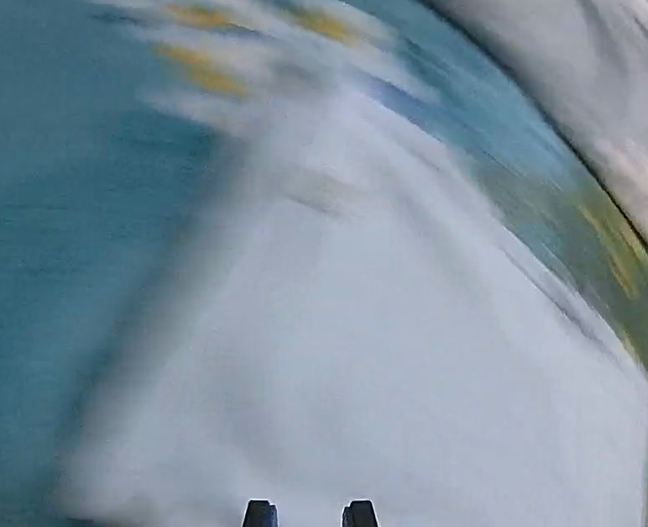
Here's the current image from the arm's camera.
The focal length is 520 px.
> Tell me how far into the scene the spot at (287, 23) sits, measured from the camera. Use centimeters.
30.4
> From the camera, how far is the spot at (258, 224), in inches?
10.2
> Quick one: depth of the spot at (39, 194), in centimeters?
21.6
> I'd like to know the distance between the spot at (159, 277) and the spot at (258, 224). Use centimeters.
5.7
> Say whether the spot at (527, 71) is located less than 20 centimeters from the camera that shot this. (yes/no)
No
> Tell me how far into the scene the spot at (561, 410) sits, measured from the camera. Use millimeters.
334
